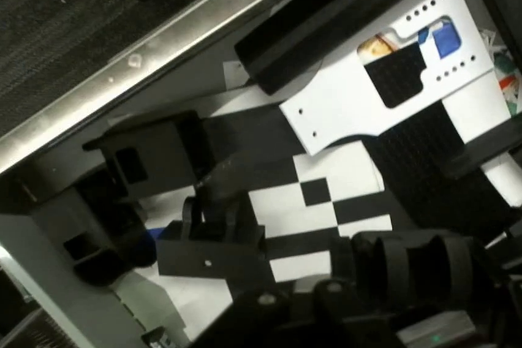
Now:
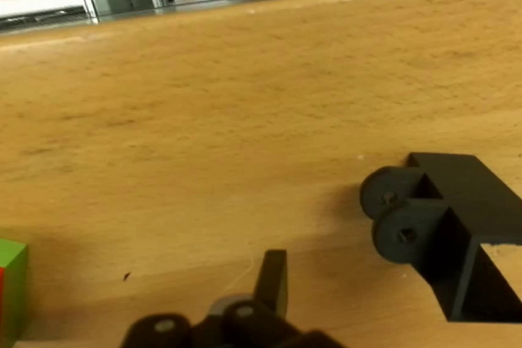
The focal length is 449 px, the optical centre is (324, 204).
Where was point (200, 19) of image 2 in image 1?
out of view
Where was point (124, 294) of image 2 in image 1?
out of view
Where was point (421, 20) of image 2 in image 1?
out of view
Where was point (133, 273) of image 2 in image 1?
out of view
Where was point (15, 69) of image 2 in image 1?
out of view
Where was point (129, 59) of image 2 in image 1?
out of view
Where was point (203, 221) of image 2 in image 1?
out of view
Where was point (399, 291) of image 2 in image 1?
out of view
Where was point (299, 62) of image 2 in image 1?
out of view
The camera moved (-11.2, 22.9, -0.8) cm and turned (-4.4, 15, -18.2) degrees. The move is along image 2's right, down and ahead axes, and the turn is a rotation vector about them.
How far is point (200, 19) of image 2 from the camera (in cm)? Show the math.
Match in image 1: out of view, so can't triangulate
Depth by eye: about 17.5 cm
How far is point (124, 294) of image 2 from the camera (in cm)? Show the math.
Match in image 1: out of view, so can't triangulate
Depth by eye: about 23.0 cm
